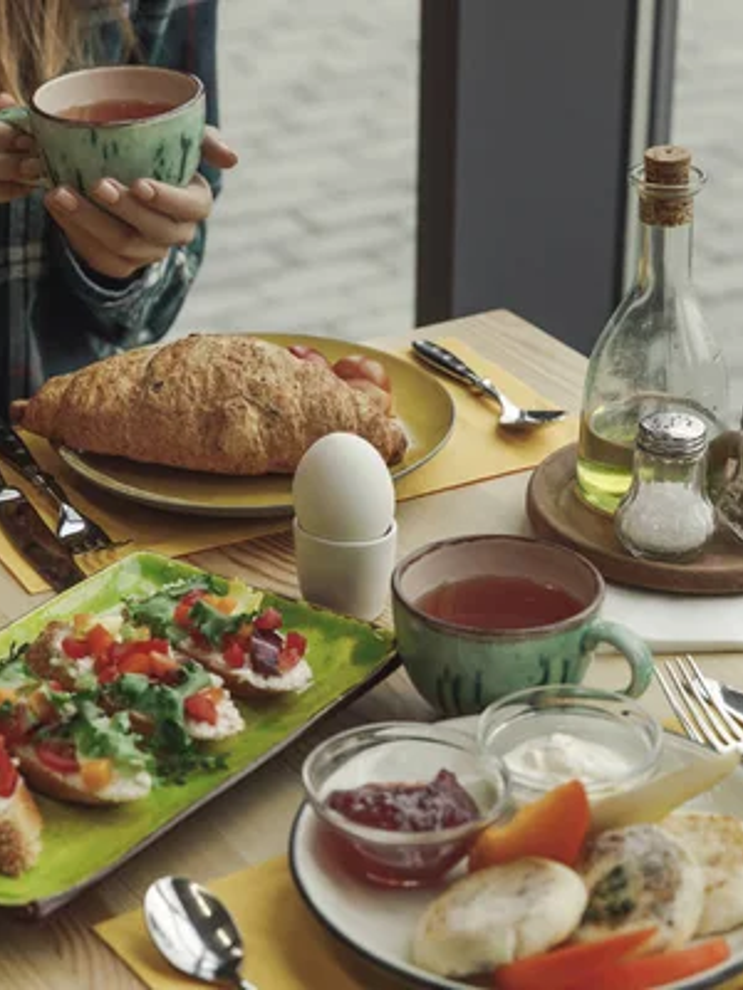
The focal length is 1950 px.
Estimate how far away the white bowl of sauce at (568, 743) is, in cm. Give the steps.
Edges: (477, 742), (662, 729)
Real size ≈ 10.7 cm
Size in pixels = √((662 - 477)² + (742 - 729)²) = 185 px
Depth = focal length × real size / size in pixels = 1950 × 10.7 / 185 = 112.8 cm
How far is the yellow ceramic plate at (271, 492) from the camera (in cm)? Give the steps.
Edges: (90, 485), (430, 373)
Real size ≈ 28.0 cm
Size in pixels = √((430 - 90)² + (485 - 373)²) = 358 px
Depth = focal length × real size / size in pixels = 1950 × 28.0 / 358 = 152.5 cm
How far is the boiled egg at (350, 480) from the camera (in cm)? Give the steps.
Edges: (343, 431), (343, 544)
Real size ≈ 7.7 cm
Size in pixels = 544 - 431 = 113 px
Depth = focal length × real size / size in pixels = 1950 × 7.7 / 113 = 132.9 cm
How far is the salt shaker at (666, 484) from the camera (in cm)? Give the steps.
Edges: (666, 408), (666, 560)
Real size ≈ 10.7 cm
Size in pixels = 560 - 408 = 152 px
Depth = focal length × real size / size in pixels = 1950 × 10.7 / 152 = 137.3 cm
